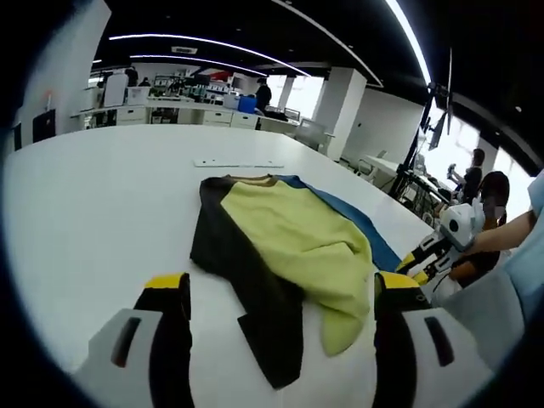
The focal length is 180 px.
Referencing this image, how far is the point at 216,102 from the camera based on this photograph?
4763 millimetres

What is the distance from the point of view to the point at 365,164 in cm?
286.1

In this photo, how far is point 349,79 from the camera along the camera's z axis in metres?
3.37

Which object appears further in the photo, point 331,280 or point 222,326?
point 331,280

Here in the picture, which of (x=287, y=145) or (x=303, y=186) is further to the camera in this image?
(x=287, y=145)

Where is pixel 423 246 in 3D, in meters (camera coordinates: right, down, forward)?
(0.270, 0.089, 0.249)

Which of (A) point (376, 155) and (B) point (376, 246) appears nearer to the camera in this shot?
(B) point (376, 246)

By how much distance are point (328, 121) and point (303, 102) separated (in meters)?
1.69

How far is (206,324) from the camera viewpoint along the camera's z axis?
132 millimetres

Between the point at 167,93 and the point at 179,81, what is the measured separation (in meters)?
0.57

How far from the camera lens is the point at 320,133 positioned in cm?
279.8

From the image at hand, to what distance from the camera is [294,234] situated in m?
0.28

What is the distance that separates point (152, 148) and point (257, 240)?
0.48 meters

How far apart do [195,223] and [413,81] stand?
15.453 ft

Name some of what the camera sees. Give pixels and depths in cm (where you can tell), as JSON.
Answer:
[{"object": "person", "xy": [489, 196]}, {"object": "thin white strip", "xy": [237, 163], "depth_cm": 50.2}, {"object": "white table", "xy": [93, 212]}]

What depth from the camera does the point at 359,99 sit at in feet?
12.63

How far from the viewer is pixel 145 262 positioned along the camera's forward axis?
0.16 metres

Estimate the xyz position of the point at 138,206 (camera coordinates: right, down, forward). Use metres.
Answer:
(-0.237, 0.012, 0.231)
